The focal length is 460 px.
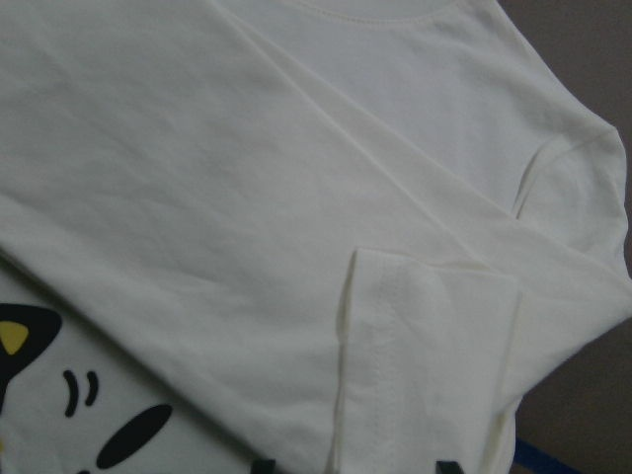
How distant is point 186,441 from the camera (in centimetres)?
16.1

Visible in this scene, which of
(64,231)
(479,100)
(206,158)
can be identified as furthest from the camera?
(479,100)

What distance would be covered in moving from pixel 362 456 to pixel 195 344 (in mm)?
74

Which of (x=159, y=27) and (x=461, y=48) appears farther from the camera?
(x=461, y=48)

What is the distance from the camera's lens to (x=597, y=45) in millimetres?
292

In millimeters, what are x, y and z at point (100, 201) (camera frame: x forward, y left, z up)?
(173, 82, 13)

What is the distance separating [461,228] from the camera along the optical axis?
8.57 inches

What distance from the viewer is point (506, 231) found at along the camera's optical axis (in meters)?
0.224

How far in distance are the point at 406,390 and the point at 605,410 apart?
111mm

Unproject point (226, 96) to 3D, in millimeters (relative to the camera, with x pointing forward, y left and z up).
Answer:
(202, 40, 62)

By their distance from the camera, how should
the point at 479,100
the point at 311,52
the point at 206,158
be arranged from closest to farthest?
the point at 206,158, the point at 311,52, the point at 479,100

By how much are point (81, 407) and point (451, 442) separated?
5.23 inches

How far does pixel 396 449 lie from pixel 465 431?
0.028 metres

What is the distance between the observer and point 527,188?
23.9 cm

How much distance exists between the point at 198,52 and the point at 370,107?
0.084 metres

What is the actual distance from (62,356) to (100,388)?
17mm

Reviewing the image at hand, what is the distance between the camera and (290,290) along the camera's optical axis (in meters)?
0.185

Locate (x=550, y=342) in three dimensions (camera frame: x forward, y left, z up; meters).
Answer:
(0.202, -0.103, -0.047)

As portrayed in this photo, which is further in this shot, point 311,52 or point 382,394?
point 311,52

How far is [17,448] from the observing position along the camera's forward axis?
146 millimetres

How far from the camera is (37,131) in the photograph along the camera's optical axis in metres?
0.174

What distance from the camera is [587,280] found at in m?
0.222

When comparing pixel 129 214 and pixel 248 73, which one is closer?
pixel 129 214
